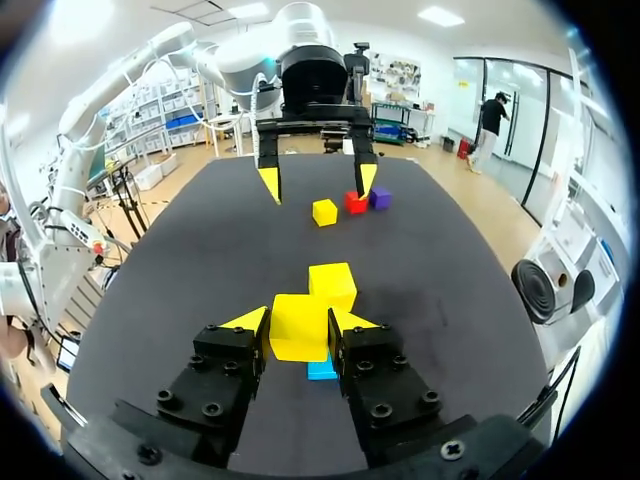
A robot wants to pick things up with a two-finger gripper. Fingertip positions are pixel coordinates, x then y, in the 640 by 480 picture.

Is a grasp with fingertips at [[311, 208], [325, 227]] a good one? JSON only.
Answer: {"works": true}

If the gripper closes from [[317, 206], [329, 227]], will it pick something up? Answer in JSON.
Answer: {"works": true}

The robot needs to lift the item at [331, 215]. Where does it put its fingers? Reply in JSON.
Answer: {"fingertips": [[309, 219], [338, 213]]}

